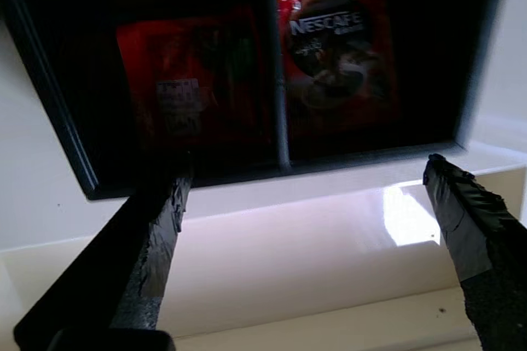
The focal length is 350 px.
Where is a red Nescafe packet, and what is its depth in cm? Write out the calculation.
Pixel: (192, 65)
Edges: (184, 18), (202, 146)
Size in the image = √((202 − 184)² + (146 − 18)²) = 129 px
Physical size ≈ 6.0 cm
Distance from the camera = focal length × physical size / size in the image = 350 × 6.0 / 129 = 16.3 cm
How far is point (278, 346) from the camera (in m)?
0.388
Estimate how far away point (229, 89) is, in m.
0.171
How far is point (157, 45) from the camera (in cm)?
16.5
